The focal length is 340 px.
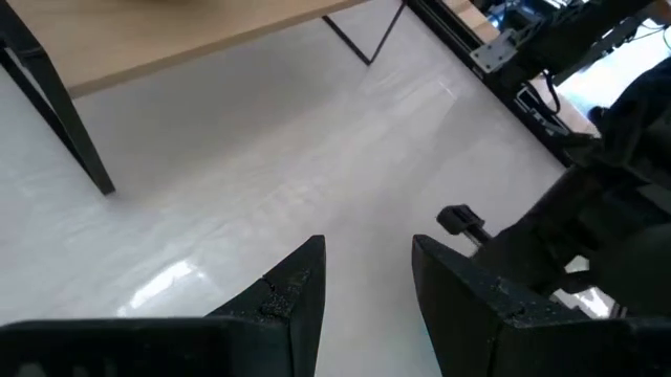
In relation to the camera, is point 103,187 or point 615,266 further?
point 103,187

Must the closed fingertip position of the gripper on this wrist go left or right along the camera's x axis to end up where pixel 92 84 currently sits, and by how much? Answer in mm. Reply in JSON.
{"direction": "left", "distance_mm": 174}

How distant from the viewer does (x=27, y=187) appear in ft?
1.096

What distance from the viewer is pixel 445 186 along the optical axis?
1.662ft

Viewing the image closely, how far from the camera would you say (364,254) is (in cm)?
41.9

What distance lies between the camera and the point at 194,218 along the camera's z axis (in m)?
0.374

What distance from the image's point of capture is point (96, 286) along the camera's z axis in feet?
1.053

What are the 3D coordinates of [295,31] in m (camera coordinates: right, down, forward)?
(-0.068, -0.252, 0.532)

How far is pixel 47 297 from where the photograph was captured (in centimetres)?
30.5

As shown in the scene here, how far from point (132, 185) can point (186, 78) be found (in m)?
0.158

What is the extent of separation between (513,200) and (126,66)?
53.9cm

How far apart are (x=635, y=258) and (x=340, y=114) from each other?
370 mm

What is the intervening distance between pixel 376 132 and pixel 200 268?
0.990 ft

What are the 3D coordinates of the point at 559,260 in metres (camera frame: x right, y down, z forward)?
(0.176, 0.055, 0.269)

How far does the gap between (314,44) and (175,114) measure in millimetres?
246

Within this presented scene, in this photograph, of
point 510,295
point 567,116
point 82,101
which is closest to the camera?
point 510,295

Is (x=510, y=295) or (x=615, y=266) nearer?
(x=510, y=295)

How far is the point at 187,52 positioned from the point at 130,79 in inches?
1.81

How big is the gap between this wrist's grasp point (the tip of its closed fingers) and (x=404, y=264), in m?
0.337

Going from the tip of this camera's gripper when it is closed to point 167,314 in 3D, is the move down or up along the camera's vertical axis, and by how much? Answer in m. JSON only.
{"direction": "down", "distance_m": 0.101}

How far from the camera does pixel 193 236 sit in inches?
14.44

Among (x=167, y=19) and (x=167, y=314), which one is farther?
(x=167, y=314)

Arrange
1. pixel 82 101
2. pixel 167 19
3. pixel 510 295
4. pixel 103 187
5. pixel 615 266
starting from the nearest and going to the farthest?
pixel 510 295
pixel 615 266
pixel 167 19
pixel 103 187
pixel 82 101

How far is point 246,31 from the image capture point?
289 mm

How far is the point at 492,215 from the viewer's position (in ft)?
1.691

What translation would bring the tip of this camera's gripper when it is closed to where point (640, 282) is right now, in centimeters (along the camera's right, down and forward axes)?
(18.4, 3.9, 10.6)

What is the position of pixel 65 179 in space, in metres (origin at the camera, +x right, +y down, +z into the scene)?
(-0.284, -0.013, 0.349)
